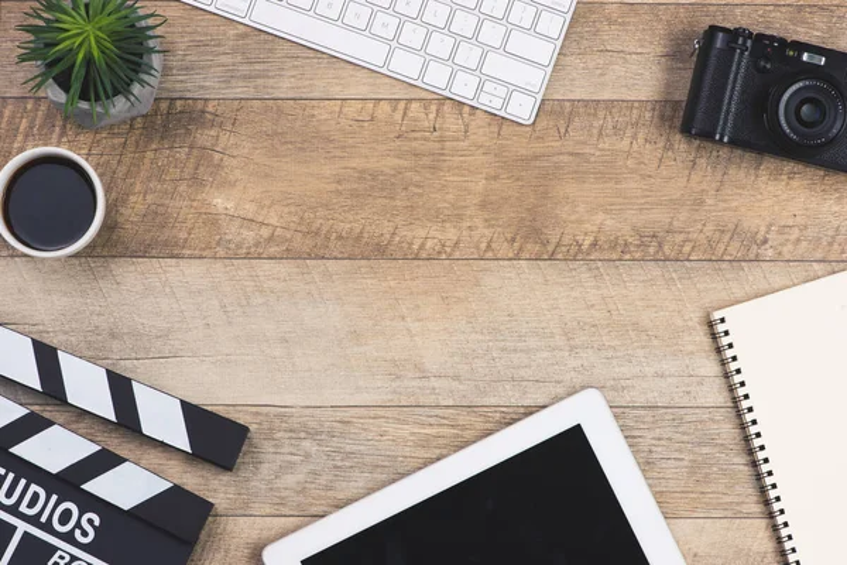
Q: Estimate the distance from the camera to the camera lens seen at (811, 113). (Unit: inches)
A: 30.2 inches
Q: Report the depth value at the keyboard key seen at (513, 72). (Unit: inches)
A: 31.0 inches
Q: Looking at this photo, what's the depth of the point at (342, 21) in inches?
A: 31.0 inches
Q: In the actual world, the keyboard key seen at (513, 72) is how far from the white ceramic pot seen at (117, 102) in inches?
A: 9.5 inches
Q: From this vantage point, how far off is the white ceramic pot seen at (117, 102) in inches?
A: 29.6 inches
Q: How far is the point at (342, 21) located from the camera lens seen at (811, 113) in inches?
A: 11.6 inches
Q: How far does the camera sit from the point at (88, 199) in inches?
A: 29.9 inches
